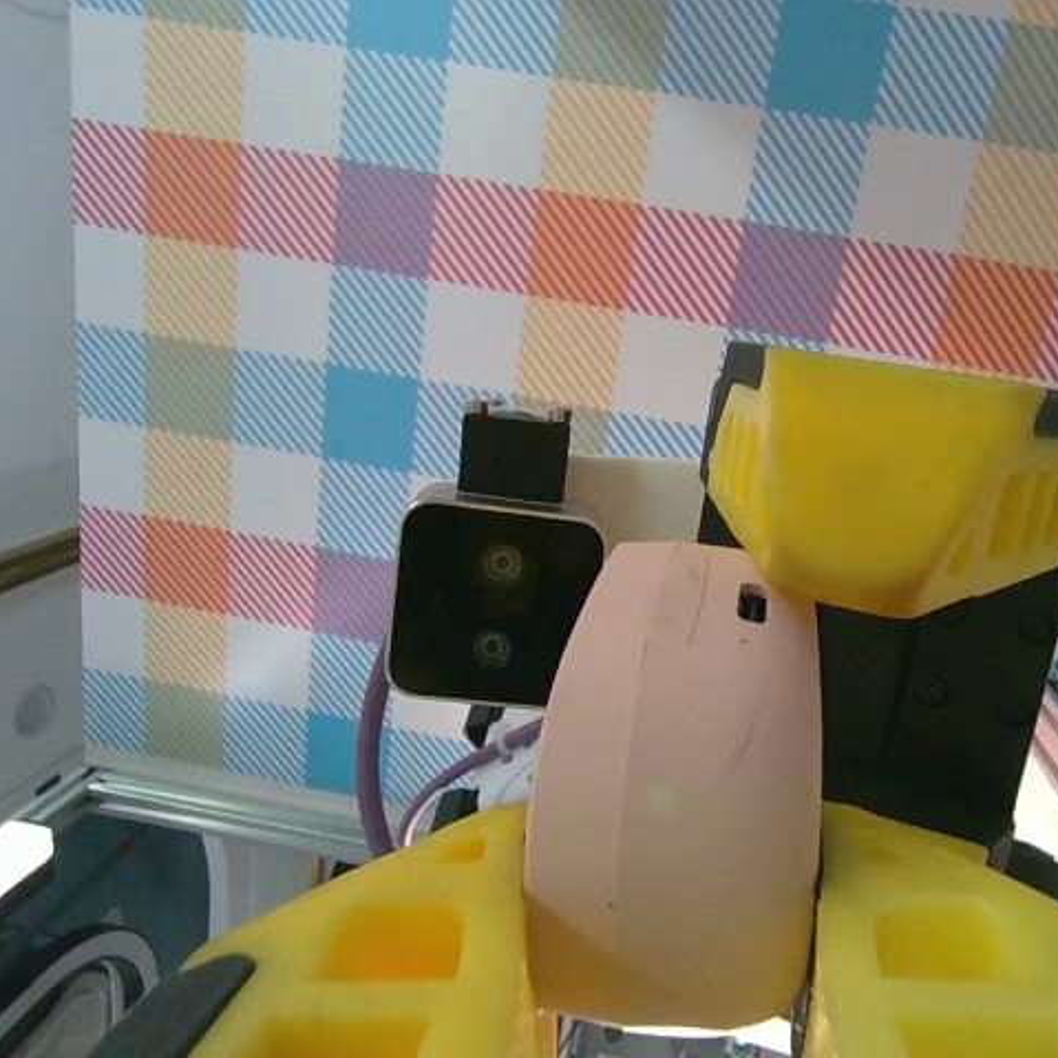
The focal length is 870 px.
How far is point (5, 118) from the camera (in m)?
1.067
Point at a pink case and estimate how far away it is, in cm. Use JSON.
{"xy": [676, 787], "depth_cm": 7.6}
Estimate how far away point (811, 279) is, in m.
0.724
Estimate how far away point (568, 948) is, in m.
0.074
